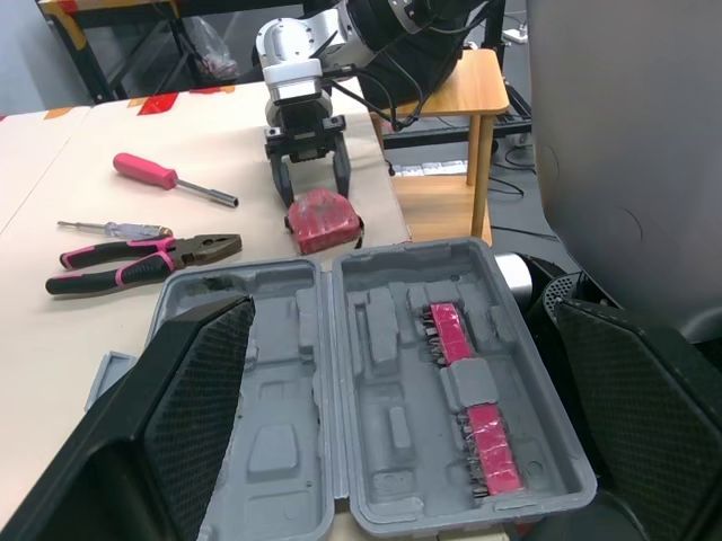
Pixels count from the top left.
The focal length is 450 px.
(1) How far is the spot at pixel column 63, row 125 located from the spot at pixel column 193, row 272 (millimetres)? Leave out the unit.
Solution: 429
(2) Between the spot at pixel column 459, row 517 and the spot at pixel column 354, row 215, how far is it (millimetres)? Leave out the unit.
Solution: 245
(3) Work out which of the spot at pixel column 461, row 522 and the spot at pixel column 53, row 401 is closer to the camera.
Solution: spot at pixel column 461, row 522
(4) Can you tell how far the spot at pixel column 193, row 272 is from the camera (millimetres)? Leave out the unit.
Solution: 338
(5) From the camera's point of view, which is nearer: the spot at pixel column 63, row 125 or the spot at pixel column 459, row 517?
Solution: spot at pixel column 459, row 517
